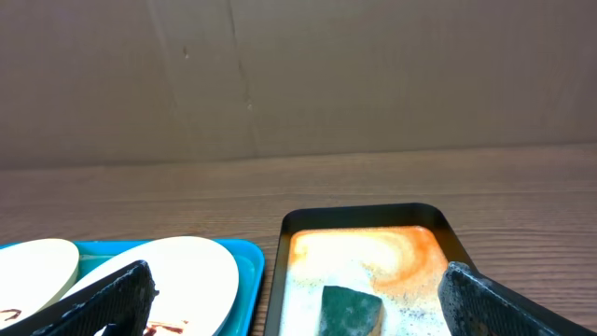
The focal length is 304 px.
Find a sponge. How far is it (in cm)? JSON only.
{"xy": [352, 309], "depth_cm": 25.6}
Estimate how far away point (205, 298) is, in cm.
31.7
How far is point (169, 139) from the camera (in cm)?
65.3
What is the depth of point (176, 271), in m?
0.36
